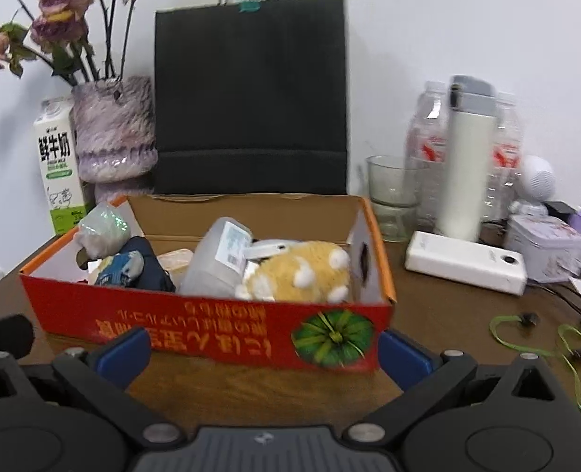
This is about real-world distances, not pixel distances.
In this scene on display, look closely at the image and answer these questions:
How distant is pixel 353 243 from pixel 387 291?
19.6 centimetres

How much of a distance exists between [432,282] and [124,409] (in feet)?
1.249

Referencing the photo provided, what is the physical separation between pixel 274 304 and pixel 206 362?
91 millimetres

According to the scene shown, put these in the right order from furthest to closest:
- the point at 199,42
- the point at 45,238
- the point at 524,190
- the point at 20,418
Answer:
1. the point at 45,238
2. the point at 524,190
3. the point at 199,42
4. the point at 20,418

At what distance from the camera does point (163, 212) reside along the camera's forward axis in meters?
0.465

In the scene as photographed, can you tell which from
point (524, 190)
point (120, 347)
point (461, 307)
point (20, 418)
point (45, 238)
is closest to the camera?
point (20, 418)

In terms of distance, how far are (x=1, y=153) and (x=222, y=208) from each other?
0.571 m

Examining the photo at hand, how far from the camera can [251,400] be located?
0.773 feet

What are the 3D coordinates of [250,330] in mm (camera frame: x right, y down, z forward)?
(-29, 69, 246)

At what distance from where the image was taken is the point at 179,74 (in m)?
0.405

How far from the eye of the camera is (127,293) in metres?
0.240

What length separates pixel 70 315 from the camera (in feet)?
0.870

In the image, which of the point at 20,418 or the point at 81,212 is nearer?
the point at 20,418

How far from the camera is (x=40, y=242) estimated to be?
64.3 cm

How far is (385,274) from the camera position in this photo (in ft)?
0.853

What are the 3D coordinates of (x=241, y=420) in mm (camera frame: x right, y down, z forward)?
(-33, 129, 219)

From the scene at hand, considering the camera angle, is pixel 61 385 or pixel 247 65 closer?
pixel 61 385

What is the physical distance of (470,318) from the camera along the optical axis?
31.9cm

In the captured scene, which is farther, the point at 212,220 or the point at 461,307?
the point at 212,220

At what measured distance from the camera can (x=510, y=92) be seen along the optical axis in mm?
474

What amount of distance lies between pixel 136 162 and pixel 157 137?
0.167 ft

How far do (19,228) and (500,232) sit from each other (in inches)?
38.90

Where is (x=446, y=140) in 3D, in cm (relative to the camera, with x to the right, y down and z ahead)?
(20.3, -12.4, 40.9)
